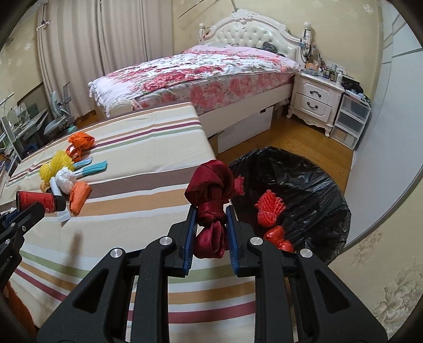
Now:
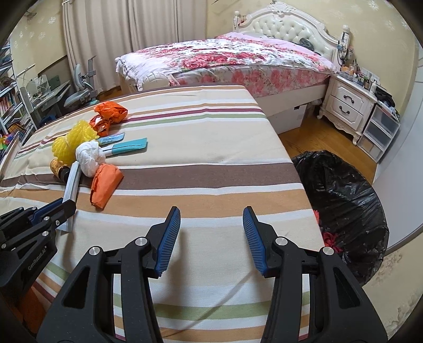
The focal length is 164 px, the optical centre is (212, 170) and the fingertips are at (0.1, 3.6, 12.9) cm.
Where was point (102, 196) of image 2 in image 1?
[77, 204]
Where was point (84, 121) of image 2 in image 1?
[61, 150]
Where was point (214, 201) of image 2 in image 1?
[148, 199]
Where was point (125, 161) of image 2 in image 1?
[93, 178]
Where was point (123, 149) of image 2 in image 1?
[90, 171]
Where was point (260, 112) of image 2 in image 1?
[197, 124]
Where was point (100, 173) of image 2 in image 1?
[75, 188]
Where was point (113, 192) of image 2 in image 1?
[85, 201]
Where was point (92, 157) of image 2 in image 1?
[66, 179]
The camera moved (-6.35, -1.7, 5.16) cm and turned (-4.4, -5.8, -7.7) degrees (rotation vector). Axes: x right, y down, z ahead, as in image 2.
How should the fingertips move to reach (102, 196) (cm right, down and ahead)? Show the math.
Same point in image 1: (77, 204)
Lens distortion: too large to triangulate
Estimated depth ≈ 14.3 cm
Right of the camera ≈ -11.5 cm
Down from the camera ≈ 2.8 cm
Offset = (right, down, depth) − fingertips = (-11.5, 2.8, 14.3) − (0.1, 3.6, 12.9) = (-11.6, -0.8, 1.4) cm
Between the fingers? no
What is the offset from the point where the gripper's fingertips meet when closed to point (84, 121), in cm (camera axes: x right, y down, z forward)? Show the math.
Same point in image 1: (61, 150)
Lens distortion: too large to triangulate
Estimated depth ≈ 17.5 cm
Right of the camera ≈ -18.5 cm
Down from the camera ≈ -7.1 cm
Offset = (right, down, depth) − fingertips = (-18.5, -7.1, 17.5) − (0.1, 3.6, 12.9) = (-18.6, -10.7, 4.6) cm
Between the fingers? no
